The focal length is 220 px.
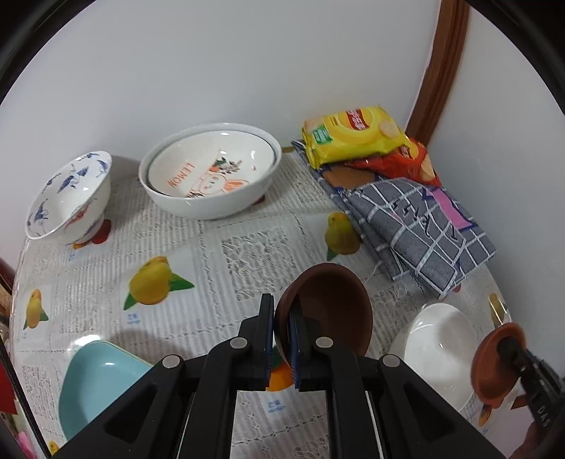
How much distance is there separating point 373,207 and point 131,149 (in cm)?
39.8

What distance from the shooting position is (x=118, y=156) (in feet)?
0.936

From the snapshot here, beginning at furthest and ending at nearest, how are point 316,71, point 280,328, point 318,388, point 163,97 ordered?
1. point 316,71
2. point 163,97
3. point 280,328
4. point 318,388

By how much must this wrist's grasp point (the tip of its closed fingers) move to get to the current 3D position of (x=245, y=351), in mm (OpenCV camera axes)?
(-12, 4, -58)

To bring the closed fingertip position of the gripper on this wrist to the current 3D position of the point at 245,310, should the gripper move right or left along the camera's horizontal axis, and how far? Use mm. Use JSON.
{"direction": "left", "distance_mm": 34}

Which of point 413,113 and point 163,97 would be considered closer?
point 163,97

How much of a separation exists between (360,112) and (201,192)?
30.1 cm

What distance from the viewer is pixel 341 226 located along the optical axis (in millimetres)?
288

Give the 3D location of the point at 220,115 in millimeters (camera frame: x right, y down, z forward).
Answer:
(-102, -225, 317)

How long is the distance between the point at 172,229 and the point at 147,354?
163mm

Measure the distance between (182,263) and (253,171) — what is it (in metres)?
0.175

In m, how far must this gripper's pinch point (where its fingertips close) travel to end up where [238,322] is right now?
0.097

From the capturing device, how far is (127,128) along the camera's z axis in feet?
0.845

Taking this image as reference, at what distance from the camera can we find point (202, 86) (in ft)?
0.867

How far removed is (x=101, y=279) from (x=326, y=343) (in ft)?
0.924

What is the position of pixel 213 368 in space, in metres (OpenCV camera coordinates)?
(-0.022, 0.040, 0.061)

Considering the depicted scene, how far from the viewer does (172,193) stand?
0.278 metres

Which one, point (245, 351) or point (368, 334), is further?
point (368, 334)

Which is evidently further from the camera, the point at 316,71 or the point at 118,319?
the point at 316,71

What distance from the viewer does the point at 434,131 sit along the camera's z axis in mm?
423

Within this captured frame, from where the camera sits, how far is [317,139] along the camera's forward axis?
0.321 metres

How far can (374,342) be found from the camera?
205 mm

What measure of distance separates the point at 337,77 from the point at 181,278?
0.437 metres

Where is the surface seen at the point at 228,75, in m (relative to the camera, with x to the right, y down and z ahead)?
(-0.082, -0.276, 0.265)

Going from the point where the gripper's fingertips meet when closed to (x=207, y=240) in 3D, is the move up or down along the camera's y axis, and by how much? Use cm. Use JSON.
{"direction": "up", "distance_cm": 4.1}

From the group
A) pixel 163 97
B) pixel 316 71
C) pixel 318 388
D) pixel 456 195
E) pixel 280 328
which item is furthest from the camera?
pixel 456 195

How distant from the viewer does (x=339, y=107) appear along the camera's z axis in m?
0.378
